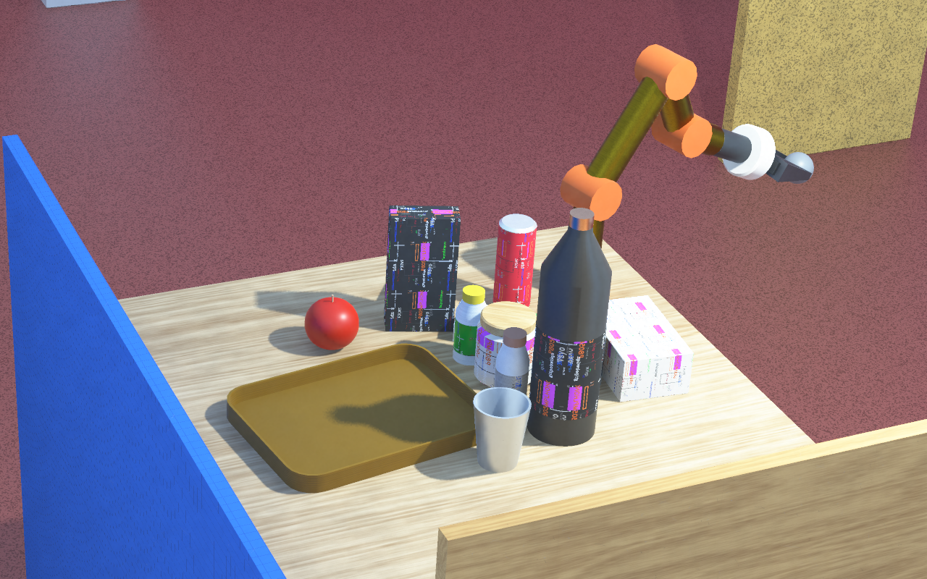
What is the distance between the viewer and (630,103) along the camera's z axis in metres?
2.875

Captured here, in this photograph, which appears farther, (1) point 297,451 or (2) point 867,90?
(2) point 867,90

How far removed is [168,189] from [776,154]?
206.9cm

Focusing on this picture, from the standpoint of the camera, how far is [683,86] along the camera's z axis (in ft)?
9.419

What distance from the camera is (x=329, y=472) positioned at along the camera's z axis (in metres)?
2.505

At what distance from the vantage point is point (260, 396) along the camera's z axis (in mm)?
2685

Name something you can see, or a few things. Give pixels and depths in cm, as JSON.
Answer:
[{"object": "box", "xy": [421, 268], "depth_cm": 280.8}]

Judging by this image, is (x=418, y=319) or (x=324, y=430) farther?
(x=418, y=319)

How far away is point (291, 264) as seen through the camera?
4.584 metres

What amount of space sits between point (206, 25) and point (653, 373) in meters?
3.275

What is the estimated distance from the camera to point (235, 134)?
514.6cm

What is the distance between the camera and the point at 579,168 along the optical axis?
2.893m

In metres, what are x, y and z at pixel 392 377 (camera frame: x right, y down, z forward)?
(-0.095, 0.117, 2.746)

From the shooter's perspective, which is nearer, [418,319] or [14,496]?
[418,319]

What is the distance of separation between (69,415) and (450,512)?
19.87 inches

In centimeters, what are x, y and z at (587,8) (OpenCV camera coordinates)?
(36.1, -81.8, 602.3)

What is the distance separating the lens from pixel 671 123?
293.3cm

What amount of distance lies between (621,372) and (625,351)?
29 mm
